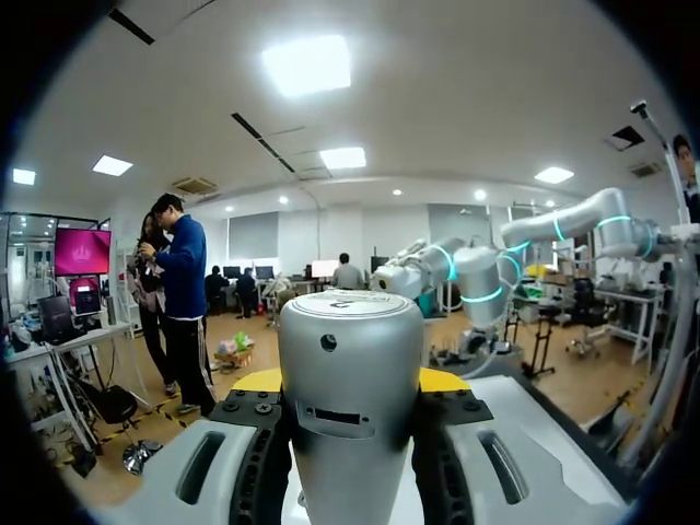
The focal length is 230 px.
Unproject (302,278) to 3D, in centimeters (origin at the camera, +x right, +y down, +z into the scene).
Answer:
(-115.0, 16.7, 492.8)

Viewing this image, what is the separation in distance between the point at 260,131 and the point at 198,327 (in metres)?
2.138

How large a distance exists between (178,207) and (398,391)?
1.737 meters

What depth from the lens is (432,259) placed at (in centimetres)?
49.8

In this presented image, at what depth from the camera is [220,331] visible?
11.368 feet

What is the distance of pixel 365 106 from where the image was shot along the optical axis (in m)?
1.868

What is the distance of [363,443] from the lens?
64 mm

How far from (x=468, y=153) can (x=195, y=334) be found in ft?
12.114

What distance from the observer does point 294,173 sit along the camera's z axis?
3504 millimetres

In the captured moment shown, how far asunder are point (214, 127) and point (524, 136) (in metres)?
3.599

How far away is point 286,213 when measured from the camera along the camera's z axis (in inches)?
198.11

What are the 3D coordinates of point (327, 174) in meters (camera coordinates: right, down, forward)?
(-0.477, -1.641, 3.693)

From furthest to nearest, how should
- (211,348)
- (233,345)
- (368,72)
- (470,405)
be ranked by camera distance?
(211,348)
(233,345)
(368,72)
(470,405)

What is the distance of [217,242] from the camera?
16.532ft

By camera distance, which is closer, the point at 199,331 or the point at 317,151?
the point at 199,331

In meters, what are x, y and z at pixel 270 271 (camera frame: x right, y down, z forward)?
(-1.909, 0.026, 4.973)

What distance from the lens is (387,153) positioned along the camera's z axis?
295.3cm

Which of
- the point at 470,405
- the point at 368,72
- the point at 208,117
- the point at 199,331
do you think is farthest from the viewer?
the point at 208,117

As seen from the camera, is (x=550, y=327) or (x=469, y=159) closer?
(x=550, y=327)

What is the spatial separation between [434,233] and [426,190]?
3.089ft

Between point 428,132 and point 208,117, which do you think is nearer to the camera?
point 208,117

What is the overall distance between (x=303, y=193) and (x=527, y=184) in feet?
14.727

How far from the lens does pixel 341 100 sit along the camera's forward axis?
1743mm
